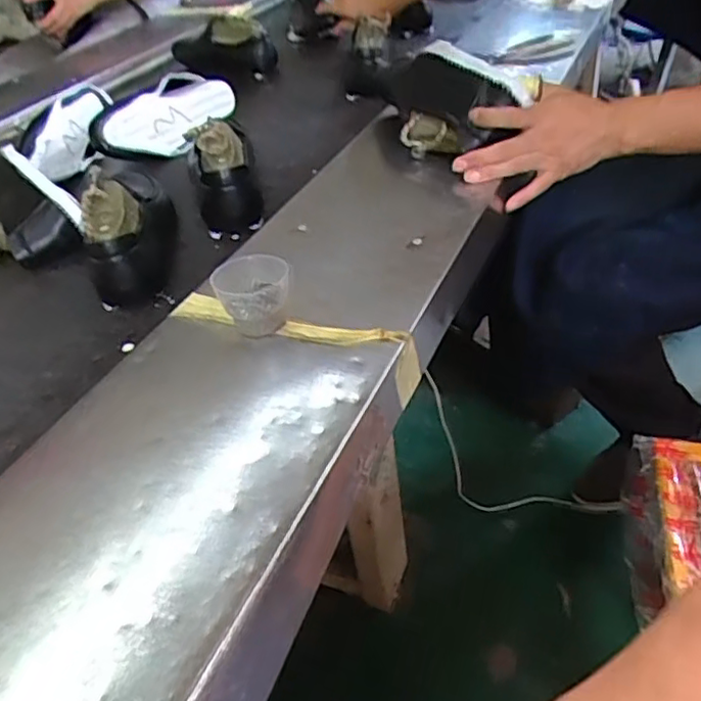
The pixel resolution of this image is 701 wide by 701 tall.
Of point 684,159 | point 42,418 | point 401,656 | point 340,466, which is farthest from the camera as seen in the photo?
point 401,656

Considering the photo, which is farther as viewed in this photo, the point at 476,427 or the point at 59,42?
the point at 59,42

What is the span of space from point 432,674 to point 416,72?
84.5 cm

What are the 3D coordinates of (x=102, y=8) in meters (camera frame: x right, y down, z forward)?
(-0.646, -0.891, 1.686)

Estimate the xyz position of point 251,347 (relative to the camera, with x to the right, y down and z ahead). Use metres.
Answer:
(-0.082, -0.002, 0.540)

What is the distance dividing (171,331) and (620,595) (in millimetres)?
823

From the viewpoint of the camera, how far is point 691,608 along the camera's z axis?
0.285 m

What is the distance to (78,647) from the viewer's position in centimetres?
36.0

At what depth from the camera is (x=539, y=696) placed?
3.030 feet

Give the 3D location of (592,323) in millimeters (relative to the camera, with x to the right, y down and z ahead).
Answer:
(322, -36, 864)

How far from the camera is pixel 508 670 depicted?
953mm

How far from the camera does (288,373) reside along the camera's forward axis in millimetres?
513

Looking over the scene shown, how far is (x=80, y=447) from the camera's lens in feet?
1.544

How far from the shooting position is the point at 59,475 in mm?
451

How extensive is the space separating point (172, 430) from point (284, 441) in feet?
0.282

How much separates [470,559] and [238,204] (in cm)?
70.3

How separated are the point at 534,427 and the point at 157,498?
97.6cm

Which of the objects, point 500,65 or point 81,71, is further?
point 81,71

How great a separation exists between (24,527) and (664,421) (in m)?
1.004

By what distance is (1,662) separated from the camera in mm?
355

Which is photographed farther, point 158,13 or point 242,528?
point 158,13

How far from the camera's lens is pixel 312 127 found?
102.3cm

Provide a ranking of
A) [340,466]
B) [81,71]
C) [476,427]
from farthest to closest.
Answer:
1. [81,71]
2. [476,427]
3. [340,466]
